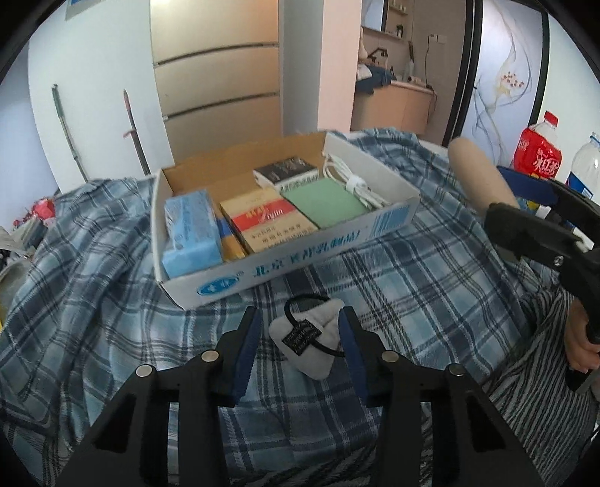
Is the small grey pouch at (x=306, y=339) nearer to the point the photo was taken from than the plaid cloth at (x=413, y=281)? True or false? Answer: true
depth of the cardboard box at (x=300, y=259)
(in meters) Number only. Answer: 0.175
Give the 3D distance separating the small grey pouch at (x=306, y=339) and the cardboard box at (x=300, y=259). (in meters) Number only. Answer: 0.067
